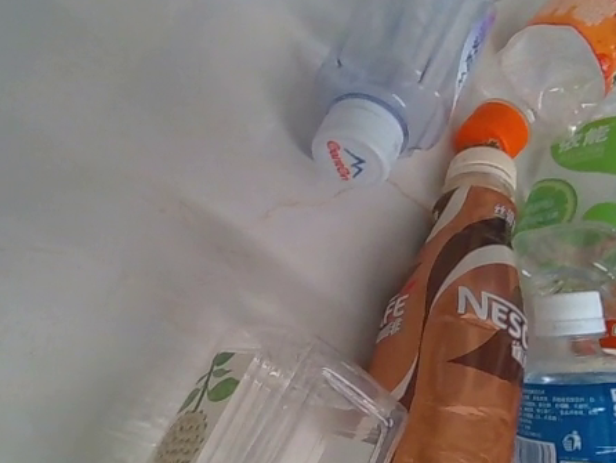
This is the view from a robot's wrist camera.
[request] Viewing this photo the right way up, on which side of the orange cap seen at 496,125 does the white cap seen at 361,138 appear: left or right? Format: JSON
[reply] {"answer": "left"}
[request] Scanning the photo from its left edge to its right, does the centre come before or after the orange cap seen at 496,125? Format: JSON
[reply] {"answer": "before"}
